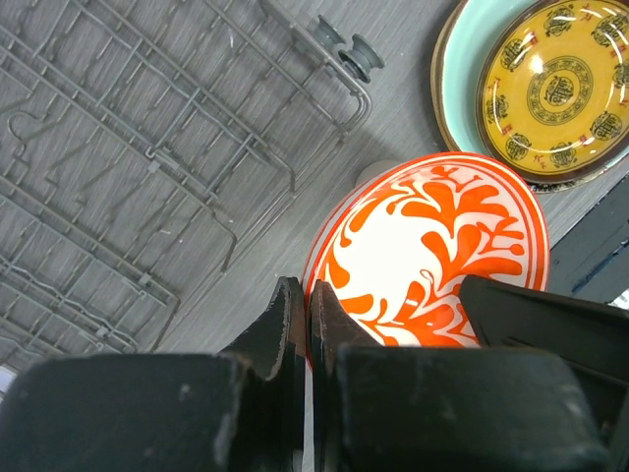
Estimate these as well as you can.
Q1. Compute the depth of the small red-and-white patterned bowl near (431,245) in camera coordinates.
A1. 19.2 cm

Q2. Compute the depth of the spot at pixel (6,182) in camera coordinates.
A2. 35.6 cm

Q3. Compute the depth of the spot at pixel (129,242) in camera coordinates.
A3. 38.6 cm

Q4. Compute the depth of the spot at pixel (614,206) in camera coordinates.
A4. 39.0 cm

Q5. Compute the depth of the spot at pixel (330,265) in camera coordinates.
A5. 17.5 cm

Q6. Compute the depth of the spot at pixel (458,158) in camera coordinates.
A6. 14.7 cm

